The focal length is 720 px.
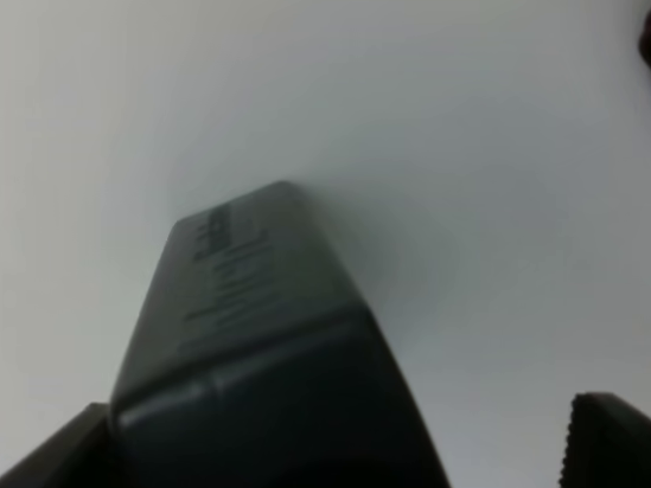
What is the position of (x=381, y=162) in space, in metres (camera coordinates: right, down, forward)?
(0.013, -0.019, 0.165)

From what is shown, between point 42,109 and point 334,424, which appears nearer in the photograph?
point 334,424

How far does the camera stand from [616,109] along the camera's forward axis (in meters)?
0.175

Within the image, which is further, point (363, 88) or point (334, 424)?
point (363, 88)

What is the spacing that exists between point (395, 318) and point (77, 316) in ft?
0.239

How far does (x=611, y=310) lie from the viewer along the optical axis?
188mm

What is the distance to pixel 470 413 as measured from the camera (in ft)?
0.610

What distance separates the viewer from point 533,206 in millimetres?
176

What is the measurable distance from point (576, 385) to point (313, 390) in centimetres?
12.5

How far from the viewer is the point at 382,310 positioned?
0.570 ft

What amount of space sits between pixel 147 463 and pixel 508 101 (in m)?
0.120

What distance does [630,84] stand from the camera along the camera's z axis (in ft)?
0.570

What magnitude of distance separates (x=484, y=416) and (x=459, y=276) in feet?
0.128

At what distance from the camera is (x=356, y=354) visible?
87 millimetres

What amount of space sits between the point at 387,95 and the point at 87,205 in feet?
0.228

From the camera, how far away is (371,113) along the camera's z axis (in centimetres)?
16.2

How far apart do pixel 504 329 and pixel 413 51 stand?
2.86 inches

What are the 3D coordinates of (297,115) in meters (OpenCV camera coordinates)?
(-0.006, -0.028, 0.159)

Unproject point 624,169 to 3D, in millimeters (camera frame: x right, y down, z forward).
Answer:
(74, -18, 179)

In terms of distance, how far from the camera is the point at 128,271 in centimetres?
15.9
